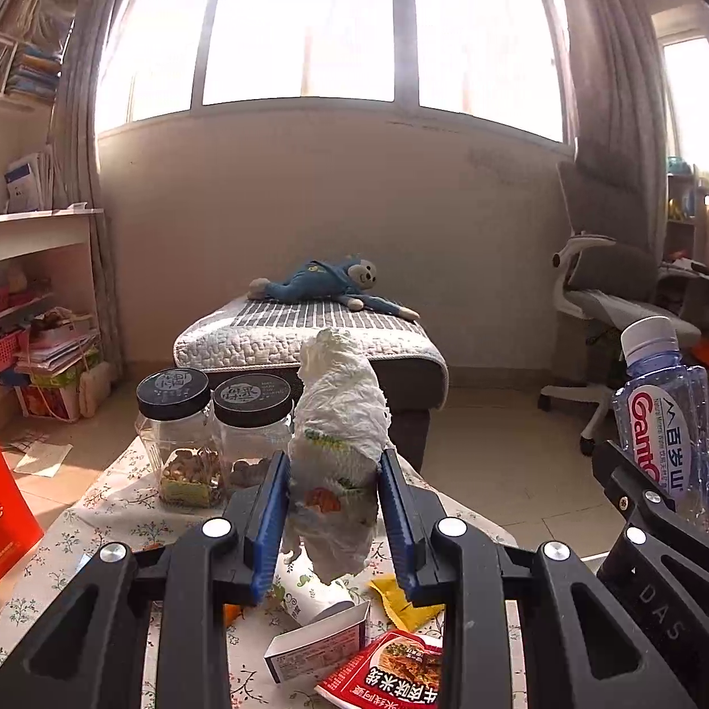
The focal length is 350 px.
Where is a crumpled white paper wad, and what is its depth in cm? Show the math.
Pixel: (341, 432)
Edge pixels: (286, 450), (378, 462)
Apparent size = √((378 − 286)² + (462 − 450)²) = 93 px
Actual size ≈ 2.9 cm
Depth = focal length × actual size ÷ apparent size = 350 × 2.9 ÷ 93 = 10.9 cm
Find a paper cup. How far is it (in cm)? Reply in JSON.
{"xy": [312, 597], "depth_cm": 26.2}
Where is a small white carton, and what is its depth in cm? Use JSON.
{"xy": [318, 643], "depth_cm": 21.9}
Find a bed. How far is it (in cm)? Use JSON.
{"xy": [265, 346], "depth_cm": 67.2}
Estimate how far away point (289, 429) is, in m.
0.39
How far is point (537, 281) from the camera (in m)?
1.21
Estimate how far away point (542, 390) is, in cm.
121.1
